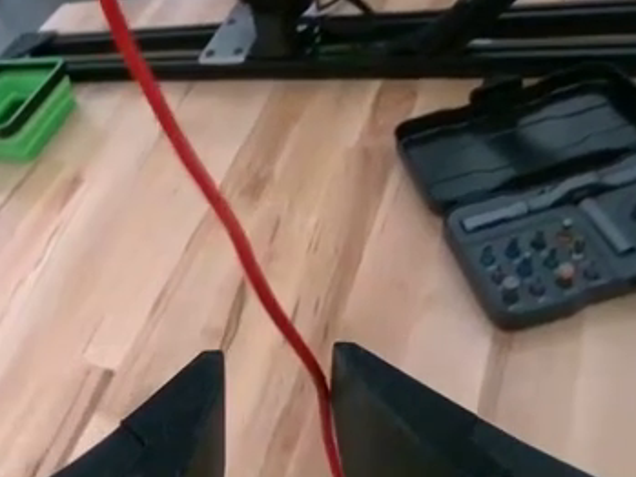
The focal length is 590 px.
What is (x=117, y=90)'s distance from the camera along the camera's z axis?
630 mm

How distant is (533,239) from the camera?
37.7 centimetres

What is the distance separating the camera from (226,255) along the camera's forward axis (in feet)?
1.43

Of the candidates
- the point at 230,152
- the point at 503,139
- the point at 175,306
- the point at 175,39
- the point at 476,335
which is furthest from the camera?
the point at 175,39

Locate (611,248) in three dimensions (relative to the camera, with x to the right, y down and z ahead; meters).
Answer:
(0.163, 0.007, 0.363)

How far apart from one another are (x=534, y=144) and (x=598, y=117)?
0.05 meters

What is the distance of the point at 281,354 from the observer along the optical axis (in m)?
0.37

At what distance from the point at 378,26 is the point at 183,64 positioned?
0.20 meters

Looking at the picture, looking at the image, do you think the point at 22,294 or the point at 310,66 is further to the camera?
the point at 310,66

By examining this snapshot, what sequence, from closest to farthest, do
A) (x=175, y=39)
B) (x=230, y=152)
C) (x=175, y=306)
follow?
(x=175, y=306) → (x=230, y=152) → (x=175, y=39)

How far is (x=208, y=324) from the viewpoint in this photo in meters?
0.40

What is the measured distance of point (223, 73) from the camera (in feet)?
1.94

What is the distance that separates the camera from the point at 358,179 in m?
0.46

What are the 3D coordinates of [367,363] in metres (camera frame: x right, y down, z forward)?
(0.008, 0.021, 0.100)

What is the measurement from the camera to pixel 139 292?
1.398ft

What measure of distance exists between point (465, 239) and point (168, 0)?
552 millimetres

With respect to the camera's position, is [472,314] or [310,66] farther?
[310,66]

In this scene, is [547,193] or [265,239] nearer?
[547,193]

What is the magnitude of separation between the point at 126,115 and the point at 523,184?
15.20 inches

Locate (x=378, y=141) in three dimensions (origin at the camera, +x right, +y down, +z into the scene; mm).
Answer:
(45, -77, 490)

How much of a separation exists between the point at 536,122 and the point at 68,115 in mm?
454

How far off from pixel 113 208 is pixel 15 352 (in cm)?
15.1

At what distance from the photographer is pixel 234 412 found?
34.8 cm
